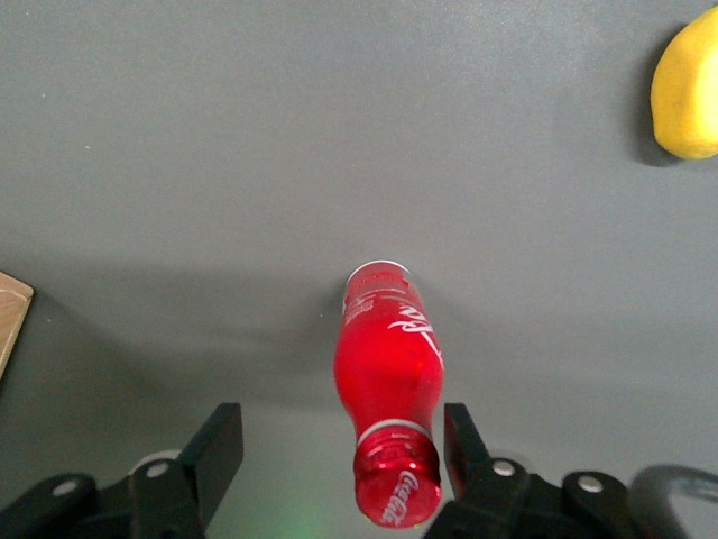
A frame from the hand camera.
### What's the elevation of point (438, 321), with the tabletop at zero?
0.0cm

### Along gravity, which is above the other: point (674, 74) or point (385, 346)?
point (385, 346)

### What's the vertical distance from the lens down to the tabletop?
29.3cm

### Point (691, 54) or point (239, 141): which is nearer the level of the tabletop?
point (239, 141)

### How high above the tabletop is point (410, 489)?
17.6cm

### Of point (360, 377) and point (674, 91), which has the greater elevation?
point (360, 377)

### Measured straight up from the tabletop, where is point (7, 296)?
2.1cm

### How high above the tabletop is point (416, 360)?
12.5cm

